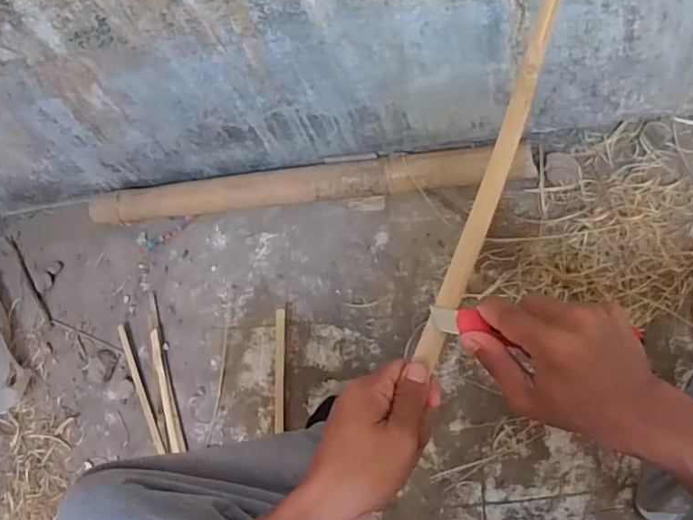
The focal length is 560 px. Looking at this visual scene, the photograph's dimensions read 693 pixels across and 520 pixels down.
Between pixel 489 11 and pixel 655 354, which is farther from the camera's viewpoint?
pixel 655 354

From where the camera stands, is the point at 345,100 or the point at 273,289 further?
the point at 273,289

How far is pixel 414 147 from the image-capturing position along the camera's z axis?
0.95 m

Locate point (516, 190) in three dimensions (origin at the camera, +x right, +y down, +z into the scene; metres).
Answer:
(0.279, -0.111, 0.886)

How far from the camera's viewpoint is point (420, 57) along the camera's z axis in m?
0.76

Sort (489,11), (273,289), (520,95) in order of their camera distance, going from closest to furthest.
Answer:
(520,95)
(489,11)
(273,289)

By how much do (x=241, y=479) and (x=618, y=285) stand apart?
1.925 feet

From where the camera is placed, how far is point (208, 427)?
0.87 metres

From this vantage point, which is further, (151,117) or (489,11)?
(151,117)

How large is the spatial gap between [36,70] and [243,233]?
0.46 metres

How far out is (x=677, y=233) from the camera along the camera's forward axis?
0.77 meters

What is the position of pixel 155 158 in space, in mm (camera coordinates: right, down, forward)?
(-357, -182, 986)

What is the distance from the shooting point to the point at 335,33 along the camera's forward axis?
0.71 meters

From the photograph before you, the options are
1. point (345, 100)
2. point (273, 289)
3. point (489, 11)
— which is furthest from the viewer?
point (273, 289)

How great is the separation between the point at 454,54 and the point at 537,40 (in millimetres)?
344

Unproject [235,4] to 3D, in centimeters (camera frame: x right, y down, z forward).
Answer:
(-14.8, -32.7, 66.2)

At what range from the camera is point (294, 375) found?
873mm

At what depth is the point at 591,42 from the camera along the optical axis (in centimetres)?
70.5

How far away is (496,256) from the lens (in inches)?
33.37

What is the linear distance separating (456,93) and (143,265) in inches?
25.66

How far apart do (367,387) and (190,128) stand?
690mm

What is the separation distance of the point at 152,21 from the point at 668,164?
2.749 ft

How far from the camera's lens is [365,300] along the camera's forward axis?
888 mm
